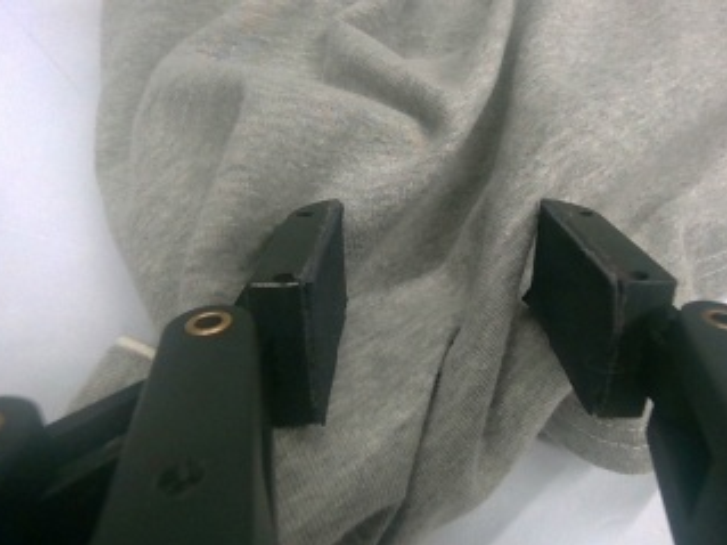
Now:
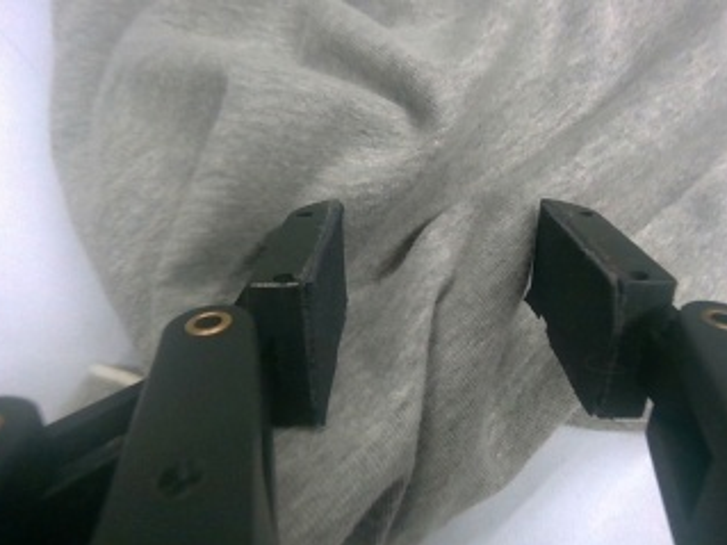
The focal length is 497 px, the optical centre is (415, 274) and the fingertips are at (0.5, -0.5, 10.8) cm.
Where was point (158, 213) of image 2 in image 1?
[184, 217]
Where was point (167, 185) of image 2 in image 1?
[193, 192]
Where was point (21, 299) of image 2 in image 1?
[61, 300]
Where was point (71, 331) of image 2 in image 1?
[103, 328]
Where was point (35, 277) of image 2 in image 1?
[74, 280]
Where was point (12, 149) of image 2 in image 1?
[59, 166]
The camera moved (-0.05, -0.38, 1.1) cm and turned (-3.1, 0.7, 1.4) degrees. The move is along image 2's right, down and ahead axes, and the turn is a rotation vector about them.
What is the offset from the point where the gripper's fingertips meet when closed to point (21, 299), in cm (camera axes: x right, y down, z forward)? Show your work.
In image 1: (61, 300)
Lens distortion: small
Without the rotation = (61, 300) rotated by (3.1, -0.7, -1.4) degrees = (53, 282)
Disparity in x = 53 - 21 = 32 px
Pixels from centre = 53 - 415 = -362 px
Depth = (focal length * move right - pixels from centre * move ahead) / disparity = (497 * (-0.05) - (-362) * 1.1) / 32 = (-24.85 - (-398.2)) / 32 = 373.35 / 32 = 11.7 cm
Right of the camera = (x - centre x) * depth / focal length = (21 - 415) * 11.7 / 497 = -9.3 cm
Down from the camera = (y - centre y) * depth / focal length = (299 - 274) * 11.7 / 497 = 0.6 cm
From the fingertips = (right, down, depth) - fingertips = (-9.3, 0.6, 11.7) - (0.5, -0.5, 10.8) = (-9.8, 1.1, 0.9) cm
Is that point where the fingertips would close? no
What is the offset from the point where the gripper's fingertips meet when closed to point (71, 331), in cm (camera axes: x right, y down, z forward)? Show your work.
In image 1: (103, 328)
Lens distortion: small
Without the rotation = (103, 328) rotated by (3.1, -0.7, -1.4) degrees = (97, 309)
Disparity in x = 97 - 71 = 26 px
Pixels from centre = 97 - 415 = -318 px
Depth = (focal length * move right - pixels from centre * move ahead) / disparity = (497 * (-0.05) - (-318) * 1.1) / 26 = (-24.85 - (-349.8)) / 26 = 324.95 / 26 = 12.5 cm
Right of the camera = (x - centre x) * depth / focal length = (71 - 415) * 12.5 / 497 = -8.7 cm
Down from the camera = (y - centre y) * depth / focal length = (331 - 274) * 12.5 / 497 = 1.4 cm
From the fingertips = (right, down, depth) - fingertips = (-8.7, 1.4, 12.5) - (0.5, -0.5, 10.8) = (-9.2, 1.9, 1.7) cm
Is that point where the fingertips would close? no
